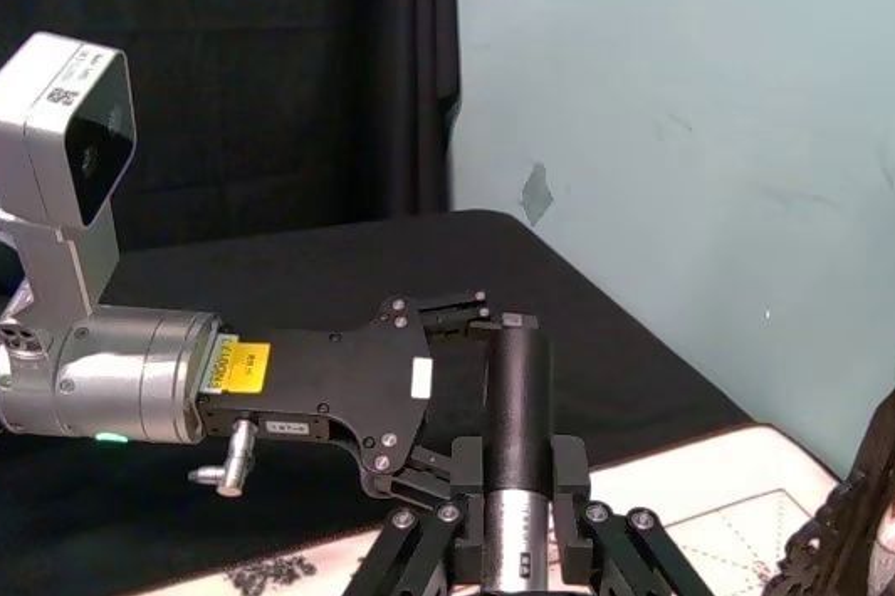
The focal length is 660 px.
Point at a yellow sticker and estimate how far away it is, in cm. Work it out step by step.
Location: (242, 361)
Edge pixels: (215, 363), (265, 370)
Apparent size = √((265 - 215)² + (370 - 363)²) = 50 px
Real size ≈ 2.2 cm
Distance = focal length · real size / apparent size = 660 · 2.2 / 50 = 29.0 cm
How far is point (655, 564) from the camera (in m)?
0.13
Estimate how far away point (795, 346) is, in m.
0.45
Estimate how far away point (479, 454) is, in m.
0.16
